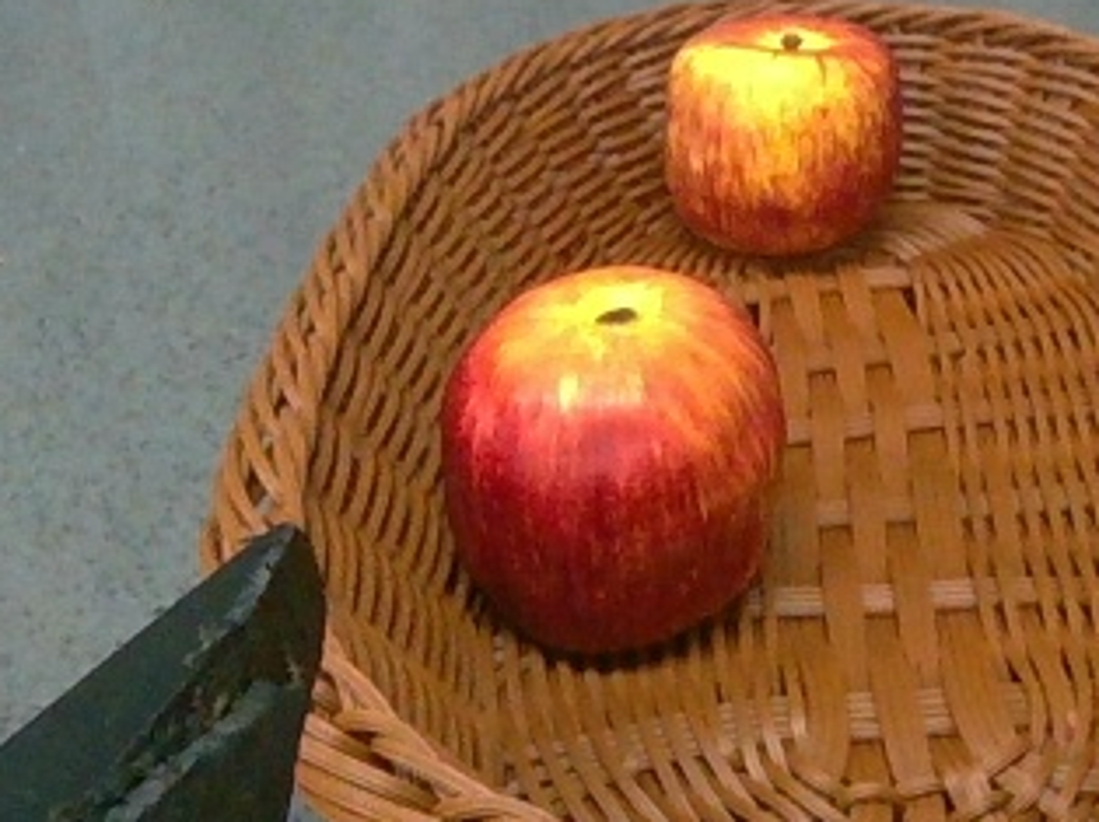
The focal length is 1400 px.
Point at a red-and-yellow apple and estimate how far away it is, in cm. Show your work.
Location: (614, 400)
Edges: (614, 267), (614, 652)
Size in pixels = 652 - 267 = 385 px
True size ≈ 7.6 cm
Depth = focal length · true size / size in pixels = 1400 · 7.6 / 385 = 27.6 cm
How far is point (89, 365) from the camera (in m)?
0.392
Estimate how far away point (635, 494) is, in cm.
25.5
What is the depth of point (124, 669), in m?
0.081
